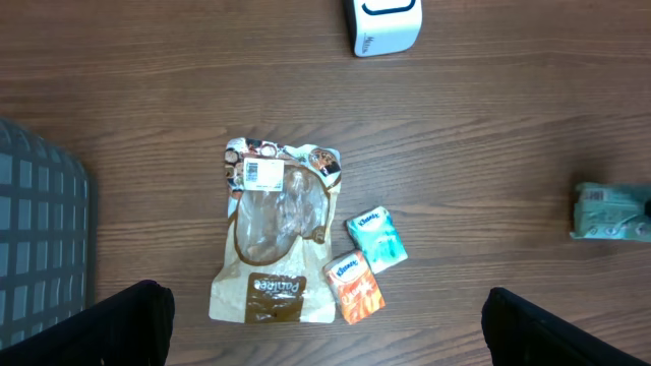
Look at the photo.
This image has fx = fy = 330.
The real width of the white barcode sticker located at (262, 169) is roughly 47 mm.
Depth comparison of the grey basket located at (48, 202) and the white barcode sticker located at (262, 169): the farther is the white barcode sticker.
The grey basket located at (48, 202) lies at a distance from the white barcode sticker located at (262, 169) of about 214 mm.
